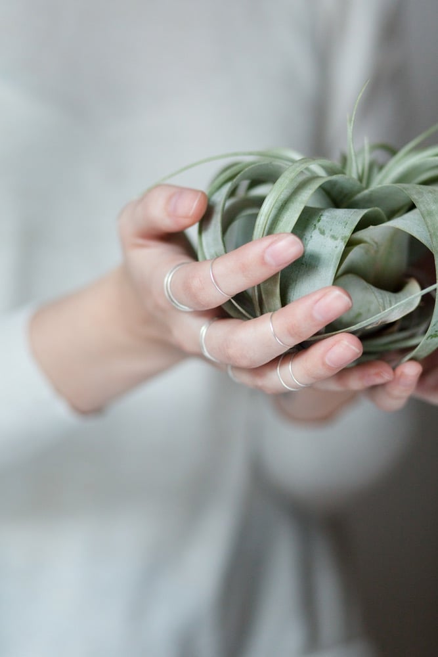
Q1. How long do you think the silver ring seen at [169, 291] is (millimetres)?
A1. 18 millimeters

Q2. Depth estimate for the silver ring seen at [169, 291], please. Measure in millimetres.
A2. 384 millimeters

